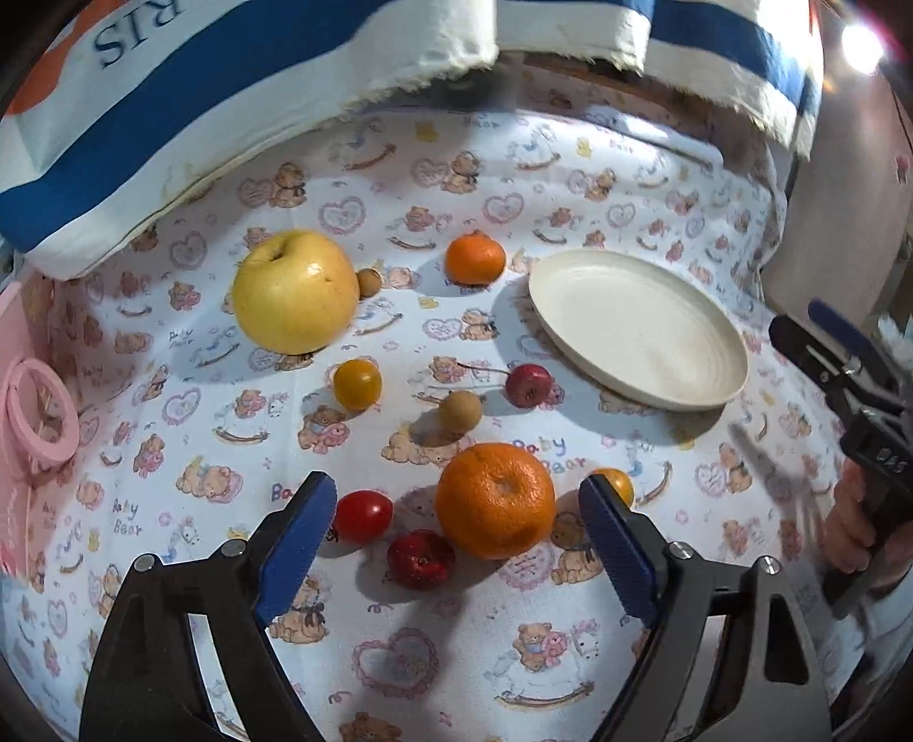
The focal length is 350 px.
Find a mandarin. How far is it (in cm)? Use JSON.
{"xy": [477, 258], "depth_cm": 26.0}
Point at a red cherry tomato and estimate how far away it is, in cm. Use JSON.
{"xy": [363, 519], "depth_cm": 13.8}
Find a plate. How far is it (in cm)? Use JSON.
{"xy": [635, 326], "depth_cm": 25.6}
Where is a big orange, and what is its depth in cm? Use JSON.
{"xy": [496, 493], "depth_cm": 12.5}
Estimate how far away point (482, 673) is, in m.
0.107
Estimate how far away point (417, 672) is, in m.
0.107
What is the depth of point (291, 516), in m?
0.079
